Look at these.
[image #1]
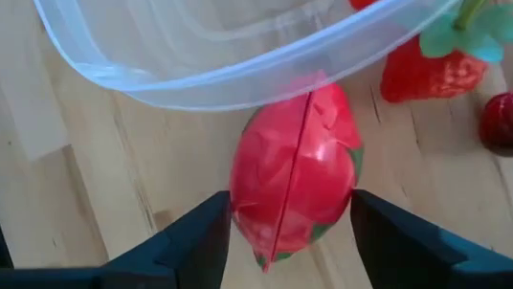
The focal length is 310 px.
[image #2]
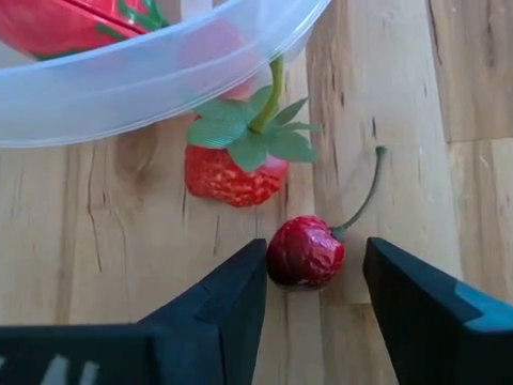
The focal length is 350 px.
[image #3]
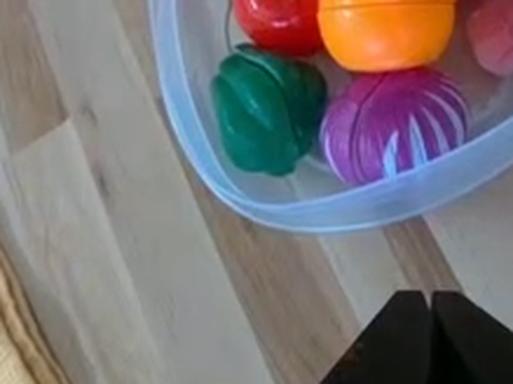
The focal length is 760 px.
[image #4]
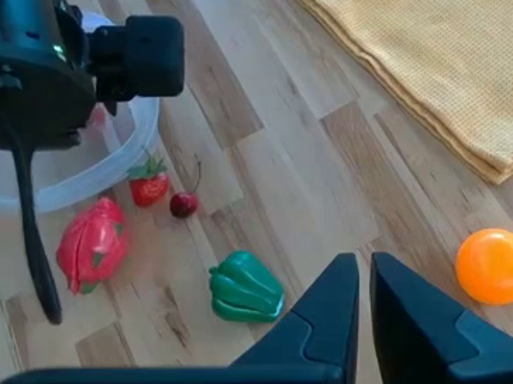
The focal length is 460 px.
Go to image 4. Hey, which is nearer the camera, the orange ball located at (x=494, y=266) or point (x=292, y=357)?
Point (x=292, y=357), by the look of it.
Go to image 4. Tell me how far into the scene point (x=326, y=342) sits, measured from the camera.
The depth is 6.4 cm.
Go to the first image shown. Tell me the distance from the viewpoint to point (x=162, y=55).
Approximately 17.1 cm.
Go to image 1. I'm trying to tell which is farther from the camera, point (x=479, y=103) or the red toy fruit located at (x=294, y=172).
Looks like point (x=479, y=103).
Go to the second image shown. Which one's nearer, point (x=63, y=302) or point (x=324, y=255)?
It's point (x=324, y=255).
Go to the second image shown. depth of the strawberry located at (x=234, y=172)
10.6 cm, roughly.
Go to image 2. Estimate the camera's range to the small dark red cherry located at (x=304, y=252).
9.7 cm.
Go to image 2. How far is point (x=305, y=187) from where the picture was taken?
11.9 cm or so.
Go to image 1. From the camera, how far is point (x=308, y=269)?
Somewhere near 15.0 cm.
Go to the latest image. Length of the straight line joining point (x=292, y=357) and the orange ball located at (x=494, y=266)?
approx 30.1 cm
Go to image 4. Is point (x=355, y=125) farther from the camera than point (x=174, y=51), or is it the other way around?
Point (x=355, y=125), I'd say.
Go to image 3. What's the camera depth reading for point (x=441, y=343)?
It's roughly 8.6 cm from the lens.
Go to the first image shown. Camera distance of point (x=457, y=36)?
That's 9.8 cm.
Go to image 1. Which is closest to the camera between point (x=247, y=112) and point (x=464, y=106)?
Point (x=464, y=106) is closer to the camera.
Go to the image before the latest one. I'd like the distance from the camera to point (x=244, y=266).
It's 30.8 cm away.
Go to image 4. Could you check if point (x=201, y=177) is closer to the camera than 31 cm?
no
